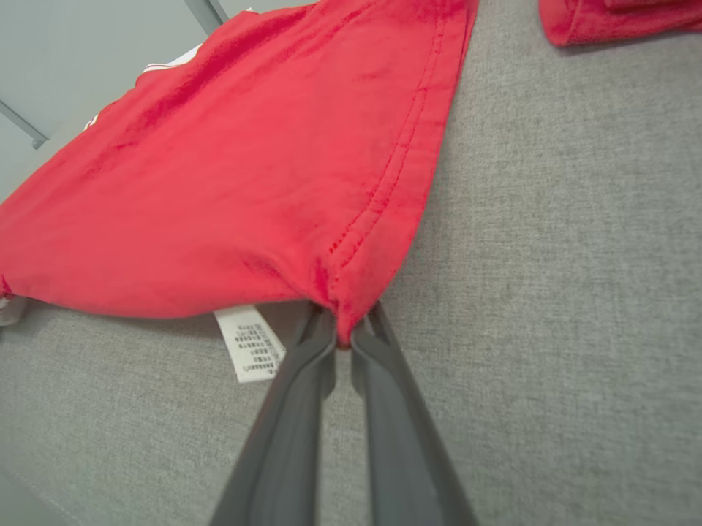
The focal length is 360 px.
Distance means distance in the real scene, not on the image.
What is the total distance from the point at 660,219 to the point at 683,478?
7.2 centimetres

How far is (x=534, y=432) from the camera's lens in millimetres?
105

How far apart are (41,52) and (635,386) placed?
1.255 meters

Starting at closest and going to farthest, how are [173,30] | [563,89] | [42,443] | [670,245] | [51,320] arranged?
[670,245]
[563,89]
[42,443]
[51,320]
[173,30]

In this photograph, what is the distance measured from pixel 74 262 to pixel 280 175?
139mm

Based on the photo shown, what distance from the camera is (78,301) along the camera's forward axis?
0.601 ft

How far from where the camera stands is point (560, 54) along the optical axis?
159 mm

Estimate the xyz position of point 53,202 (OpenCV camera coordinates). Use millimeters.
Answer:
(-237, -48, 270)

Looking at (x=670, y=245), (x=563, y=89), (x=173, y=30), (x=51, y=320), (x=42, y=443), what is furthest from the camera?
(x=173, y=30)

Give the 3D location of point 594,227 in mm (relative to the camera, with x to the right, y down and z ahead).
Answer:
(79, -11, 120)

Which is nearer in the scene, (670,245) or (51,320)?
(670,245)

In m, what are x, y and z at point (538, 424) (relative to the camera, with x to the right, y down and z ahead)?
(0.053, 0.046, 0.105)

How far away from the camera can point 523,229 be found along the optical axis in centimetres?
12.9

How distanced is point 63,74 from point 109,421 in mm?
1106

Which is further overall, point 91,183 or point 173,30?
point 173,30

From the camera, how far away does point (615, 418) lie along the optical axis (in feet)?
0.323

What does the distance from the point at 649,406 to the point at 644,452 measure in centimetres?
1.2

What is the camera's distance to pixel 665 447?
0.302ft

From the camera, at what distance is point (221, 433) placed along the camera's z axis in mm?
146

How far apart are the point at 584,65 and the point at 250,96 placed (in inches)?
7.80

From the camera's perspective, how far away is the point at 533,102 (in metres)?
0.152

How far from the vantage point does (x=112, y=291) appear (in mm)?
176

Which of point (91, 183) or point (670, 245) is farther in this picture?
point (91, 183)
